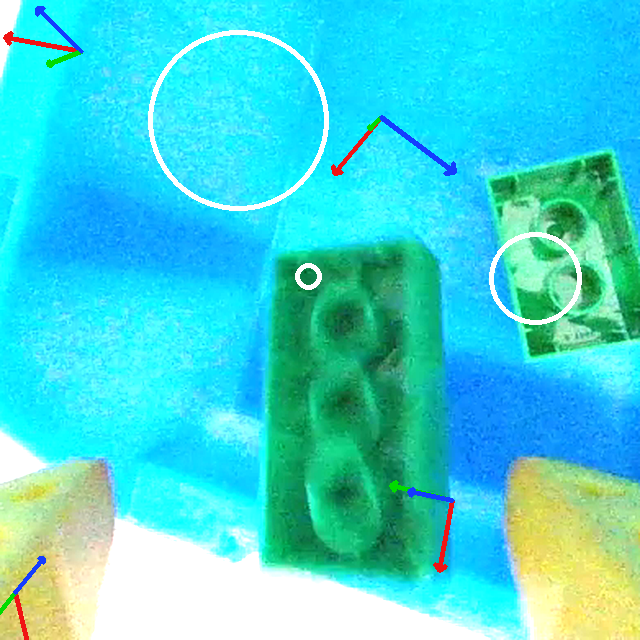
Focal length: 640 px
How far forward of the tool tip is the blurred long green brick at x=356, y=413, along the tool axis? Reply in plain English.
The blurred long green brick at x=356, y=413 is 1.0 centimetres ahead.

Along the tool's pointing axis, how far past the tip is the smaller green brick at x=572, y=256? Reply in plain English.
8.2 centimetres in the pointing direction.

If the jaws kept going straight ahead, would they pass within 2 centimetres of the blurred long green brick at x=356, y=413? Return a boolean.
True

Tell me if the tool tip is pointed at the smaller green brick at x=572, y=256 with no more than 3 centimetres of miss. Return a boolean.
False

